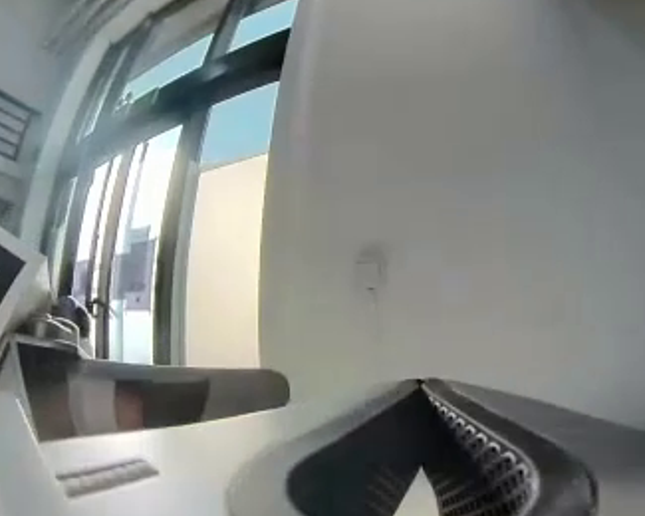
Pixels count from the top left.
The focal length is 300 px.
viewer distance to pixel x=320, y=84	41.7 in
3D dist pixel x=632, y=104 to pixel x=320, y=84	43.0 in
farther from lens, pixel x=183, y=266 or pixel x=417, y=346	pixel x=183, y=266
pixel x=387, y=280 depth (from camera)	32.0 in
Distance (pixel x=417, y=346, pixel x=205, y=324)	46.6 in
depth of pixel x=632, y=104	19.7 in
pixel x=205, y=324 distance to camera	61.9 in
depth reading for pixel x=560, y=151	24.1 in
